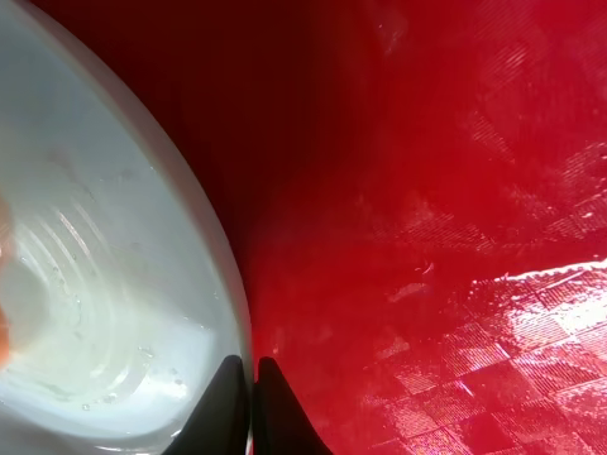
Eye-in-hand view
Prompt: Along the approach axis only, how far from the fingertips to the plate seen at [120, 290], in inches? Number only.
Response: 0.9

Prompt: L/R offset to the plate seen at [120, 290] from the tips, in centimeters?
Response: 3.5 left

